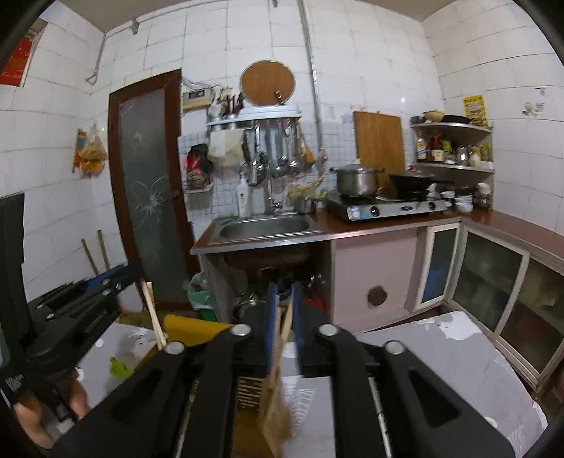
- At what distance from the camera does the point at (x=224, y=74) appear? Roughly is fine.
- Looks like 1.15 m.
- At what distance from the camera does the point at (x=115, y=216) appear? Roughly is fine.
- Looks like 1.31 m.
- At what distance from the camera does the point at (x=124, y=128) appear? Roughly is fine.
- Looks like 1.16 m.
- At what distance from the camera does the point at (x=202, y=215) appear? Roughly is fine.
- Looks like 1.40 m.
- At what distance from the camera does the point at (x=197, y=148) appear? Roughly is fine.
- Looks like 1.20 m.
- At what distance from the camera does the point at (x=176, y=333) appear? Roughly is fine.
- Looks like 0.19 m.
